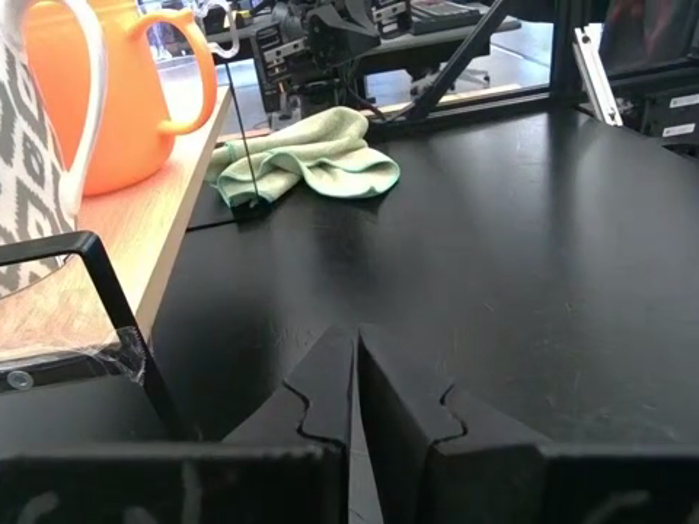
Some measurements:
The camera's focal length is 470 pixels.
**Question:** What distance separates the spot at pixel 319,77 from the camera? (Unit: millimetres)
**Answer:** The camera is separated from the spot at pixel 319,77 by 727 mm.

**Question:** Which object lies further away from the lens, the spot at pixel 683,201 or the spot at pixel 12,53?
**Answer:** Comparing the spot at pixel 683,201 with the spot at pixel 12,53, the object at greater depth is the spot at pixel 683,201.

**Question:** Does the spot at pixel 48,382 sit beyond the 77 mm mark from the camera?
**Answer:** Yes

**Question:** Which one is deeper in the image, the spot at pixel 686,162 or the spot at pixel 124,435?
**Answer:** Between the spot at pixel 686,162 and the spot at pixel 124,435, the one that lies farther from the camera is the spot at pixel 686,162.

**Question:** What's the depth of the spot at pixel 223,162 in this frame? (Unit: millimetres)
**Answer:** The camera sees the spot at pixel 223,162 at a depth of 608 mm.

**Question:** What distance separates the spot at pixel 683,201 from the spot at pixel 319,77? (Unit: millimetres)
**Answer:** The real-world distance between the spot at pixel 683,201 and the spot at pixel 319,77 is approximately 502 mm.

**Question:** If you stretched a string from the spot at pixel 48,382 straight to the spot at pixel 12,53, how long would it be? (Unit: millimetres)
**Answer:** The vector from the spot at pixel 48,382 to the spot at pixel 12,53 has a length of 108 mm.

